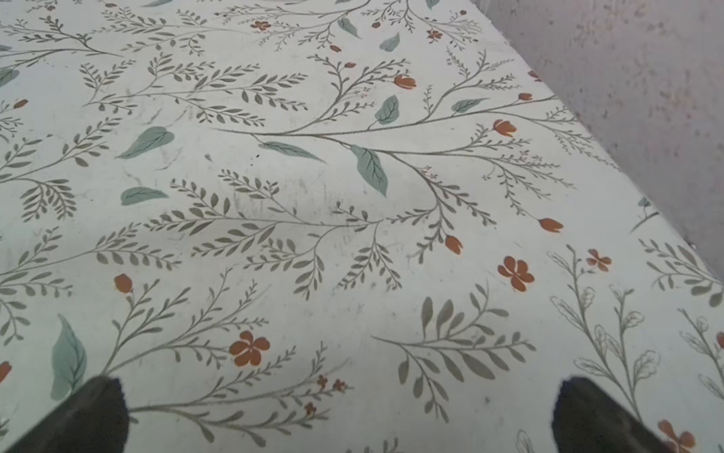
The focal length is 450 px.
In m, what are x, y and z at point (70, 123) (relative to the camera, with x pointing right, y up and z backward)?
(-0.173, 0.057, -0.255)

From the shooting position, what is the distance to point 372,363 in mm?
194

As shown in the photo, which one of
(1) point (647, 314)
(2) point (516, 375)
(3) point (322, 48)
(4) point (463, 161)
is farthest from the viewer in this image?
(3) point (322, 48)

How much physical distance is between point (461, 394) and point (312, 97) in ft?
0.615

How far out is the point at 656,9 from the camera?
11.68 inches

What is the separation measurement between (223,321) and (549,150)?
21.1 centimetres

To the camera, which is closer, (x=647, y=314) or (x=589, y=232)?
(x=647, y=314)

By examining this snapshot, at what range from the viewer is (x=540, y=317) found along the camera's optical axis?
21.4 cm

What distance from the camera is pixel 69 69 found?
0.284m

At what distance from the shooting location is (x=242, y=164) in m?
0.250

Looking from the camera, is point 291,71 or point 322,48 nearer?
point 291,71

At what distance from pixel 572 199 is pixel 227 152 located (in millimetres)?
196

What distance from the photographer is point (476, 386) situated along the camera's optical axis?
0.193m

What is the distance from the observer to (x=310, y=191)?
24.3cm

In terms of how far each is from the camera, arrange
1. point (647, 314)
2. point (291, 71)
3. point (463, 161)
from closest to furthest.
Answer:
1. point (647, 314)
2. point (463, 161)
3. point (291, 71)

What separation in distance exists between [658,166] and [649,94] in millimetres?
48

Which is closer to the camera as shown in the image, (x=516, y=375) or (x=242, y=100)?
(x=516, y=375)

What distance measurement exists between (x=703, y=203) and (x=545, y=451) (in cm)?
20.9

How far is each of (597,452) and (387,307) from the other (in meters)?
0.123

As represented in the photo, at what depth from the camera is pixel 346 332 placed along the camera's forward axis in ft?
0.656

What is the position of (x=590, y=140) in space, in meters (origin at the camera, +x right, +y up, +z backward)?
(0.146, 0.053, -0.291)

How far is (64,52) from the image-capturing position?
0.962ft

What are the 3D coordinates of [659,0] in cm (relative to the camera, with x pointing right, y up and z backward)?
(20.1, 14.4, -29.4)
